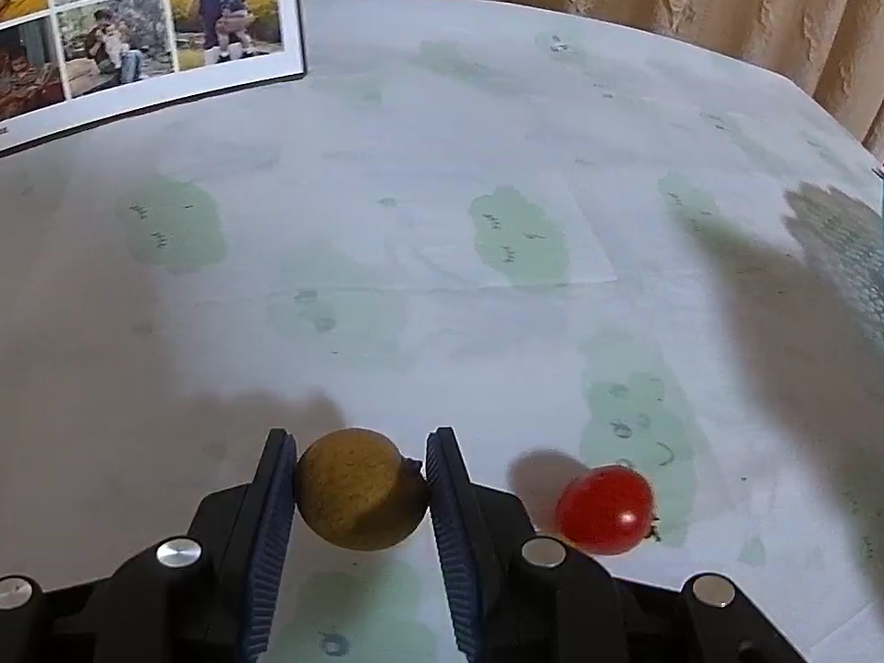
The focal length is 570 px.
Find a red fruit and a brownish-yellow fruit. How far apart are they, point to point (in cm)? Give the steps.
Red fruit: at (605, 509), depth ≈ 13.8 cm
Brownish-yellow fruit: at (358, 492), depth ≈ 10.5 cm
Difference in the image plane ≈ 7.0 cm
Depth difference = 13.8 - 10.5 = 3.3 cm
Distance = sqrt(difference in the image plane^2 + depth difference^2) = sqrt(7.0^2 + 3.3^2) = 7.7 cm
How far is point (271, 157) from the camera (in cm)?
27.5
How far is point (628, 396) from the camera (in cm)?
19.1
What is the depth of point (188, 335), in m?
0.20
